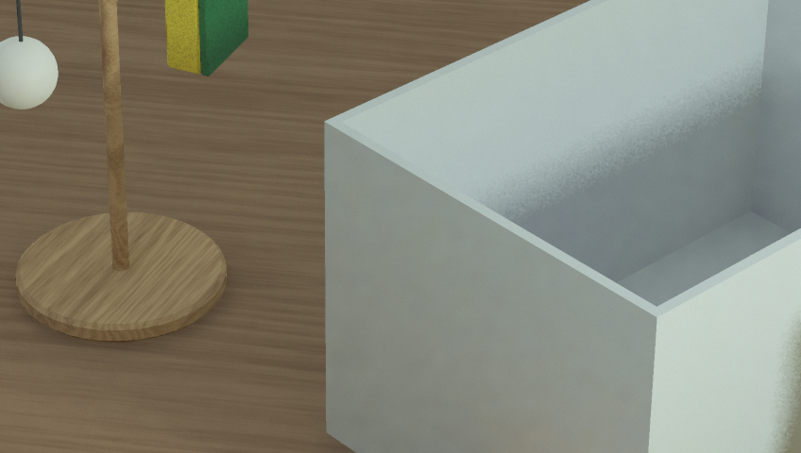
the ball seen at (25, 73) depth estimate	1.77m
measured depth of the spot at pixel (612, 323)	1.60m
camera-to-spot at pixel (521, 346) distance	1.67m
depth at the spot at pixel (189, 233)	2.01m
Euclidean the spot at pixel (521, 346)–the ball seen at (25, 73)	0.34m
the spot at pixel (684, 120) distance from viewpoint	1.96m
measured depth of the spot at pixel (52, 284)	1.95m
